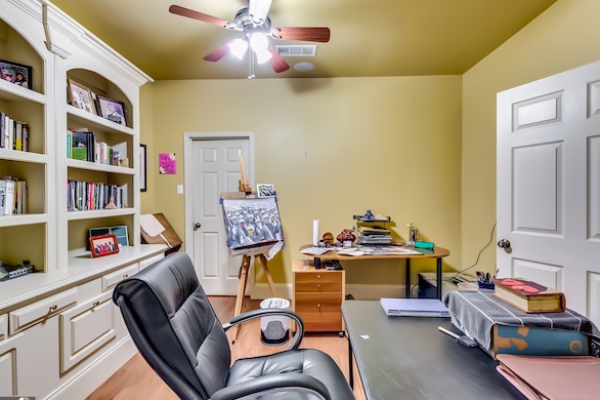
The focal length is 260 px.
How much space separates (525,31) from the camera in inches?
88.2

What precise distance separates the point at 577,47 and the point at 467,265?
218 centimetres

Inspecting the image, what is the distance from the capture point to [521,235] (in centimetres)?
185

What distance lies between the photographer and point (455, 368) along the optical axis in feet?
2.79

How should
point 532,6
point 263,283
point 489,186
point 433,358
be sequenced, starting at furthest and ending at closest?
point 263,283 → point 489,186 → point 532,6 → point 433,358

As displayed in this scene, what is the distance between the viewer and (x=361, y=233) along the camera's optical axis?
2890 millimetres

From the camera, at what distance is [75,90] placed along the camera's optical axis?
6.52ft

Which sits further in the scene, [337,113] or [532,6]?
[337,113]

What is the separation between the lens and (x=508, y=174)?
194 cm

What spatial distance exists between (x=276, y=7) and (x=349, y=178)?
187cm

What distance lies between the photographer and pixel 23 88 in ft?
4.97

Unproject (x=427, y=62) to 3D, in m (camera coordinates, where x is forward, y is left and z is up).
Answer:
(2.81, -1.35, 1.46)

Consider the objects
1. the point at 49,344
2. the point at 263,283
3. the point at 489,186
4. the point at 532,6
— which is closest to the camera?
the point at 49,344

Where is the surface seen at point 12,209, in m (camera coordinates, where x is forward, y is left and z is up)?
(1.59, 1.75, -0.06)

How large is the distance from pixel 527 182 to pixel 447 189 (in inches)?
54.0

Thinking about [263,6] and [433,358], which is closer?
[433,358]

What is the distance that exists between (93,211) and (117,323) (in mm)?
864

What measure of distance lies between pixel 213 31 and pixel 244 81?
948 millimetres

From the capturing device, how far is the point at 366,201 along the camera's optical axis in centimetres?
321

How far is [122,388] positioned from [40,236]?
3.77ft

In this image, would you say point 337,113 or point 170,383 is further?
point 337,113

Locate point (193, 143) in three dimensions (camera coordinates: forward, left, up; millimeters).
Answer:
(3272, 1332, 705)

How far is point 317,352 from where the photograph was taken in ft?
4.42
